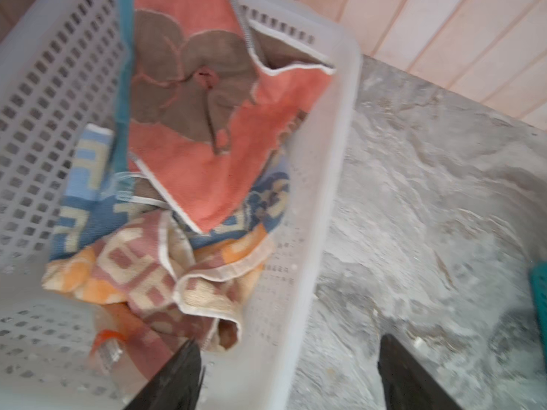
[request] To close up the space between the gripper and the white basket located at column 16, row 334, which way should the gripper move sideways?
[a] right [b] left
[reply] b
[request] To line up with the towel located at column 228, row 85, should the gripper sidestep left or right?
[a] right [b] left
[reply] b
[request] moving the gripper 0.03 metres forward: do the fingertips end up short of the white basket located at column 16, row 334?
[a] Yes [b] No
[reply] a
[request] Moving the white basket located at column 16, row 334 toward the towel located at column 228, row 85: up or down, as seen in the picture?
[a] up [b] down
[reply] a
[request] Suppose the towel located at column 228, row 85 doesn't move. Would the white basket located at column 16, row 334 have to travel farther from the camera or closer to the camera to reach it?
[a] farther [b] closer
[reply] a
